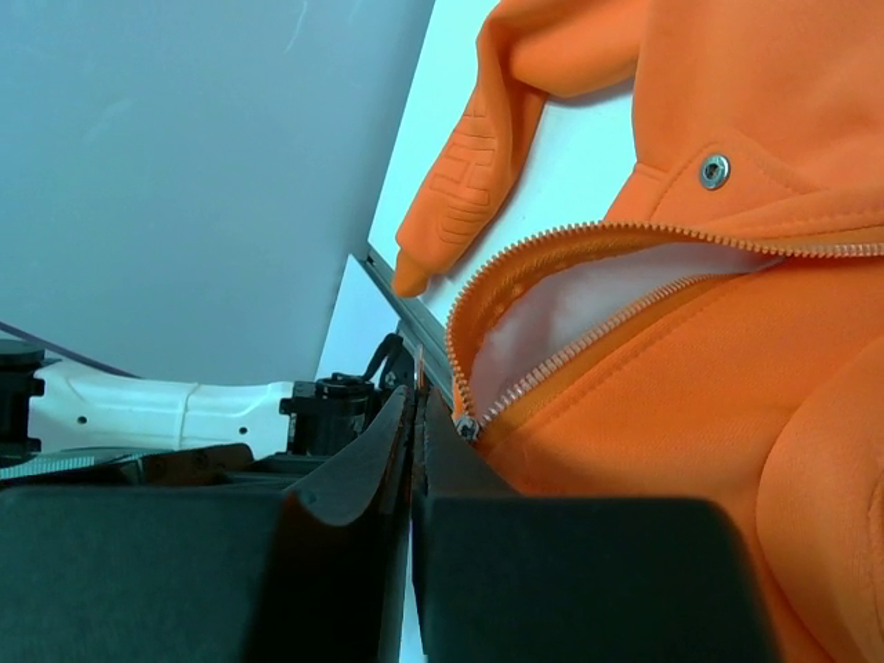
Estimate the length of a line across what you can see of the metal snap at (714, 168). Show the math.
Actual size: about 1.7 cm
Edges: (714, 155), (714, 189)
Apparent size = 189 - 155 = 34 px
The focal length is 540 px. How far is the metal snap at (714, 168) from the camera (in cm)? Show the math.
Depth = focal length * actual size / apparent size = 540 * 1.7 / 34 = 27.0 cm
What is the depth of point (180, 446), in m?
0.435
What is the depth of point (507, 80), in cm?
41.9
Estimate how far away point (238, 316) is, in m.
0.745
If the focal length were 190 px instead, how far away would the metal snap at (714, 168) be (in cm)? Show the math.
Depth = focal length * actual size / apparent size = 190 * 1.7 / 34 = 9.5 cm
